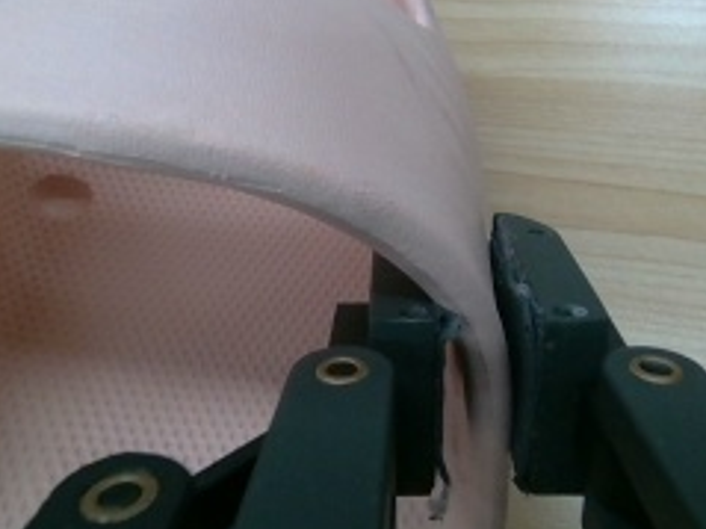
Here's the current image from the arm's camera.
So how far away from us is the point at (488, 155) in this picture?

17.3 cm

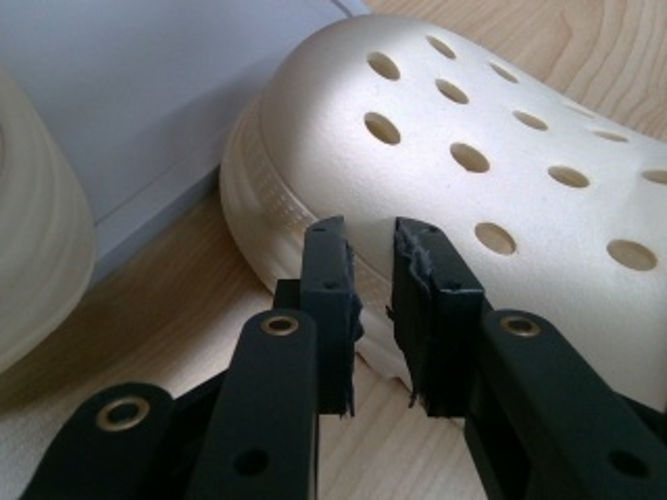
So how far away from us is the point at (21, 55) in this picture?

15.0 cm

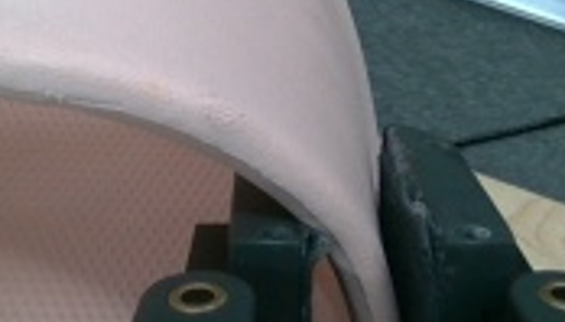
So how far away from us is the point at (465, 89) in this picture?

112.5 cm

